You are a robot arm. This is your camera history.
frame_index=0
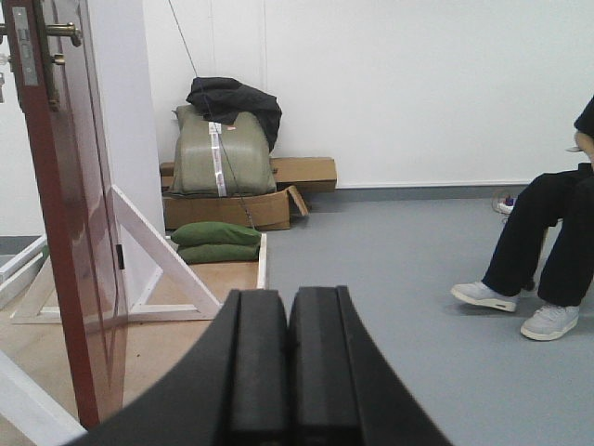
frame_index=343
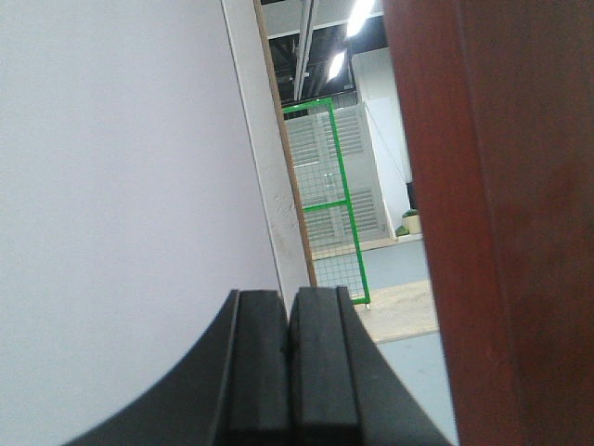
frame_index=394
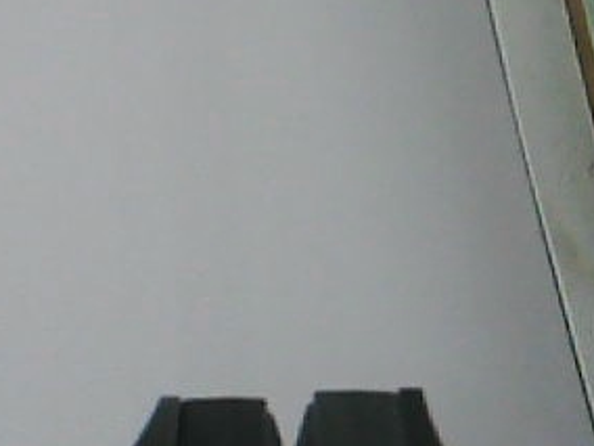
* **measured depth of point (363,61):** 0.53 meters
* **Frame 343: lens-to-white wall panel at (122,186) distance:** 0.61 meters
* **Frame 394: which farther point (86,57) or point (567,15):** Point (86,57)
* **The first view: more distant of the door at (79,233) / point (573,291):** Point (573,291)
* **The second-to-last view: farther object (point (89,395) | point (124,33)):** Point (124,33)
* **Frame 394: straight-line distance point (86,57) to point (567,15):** 0.26 meters
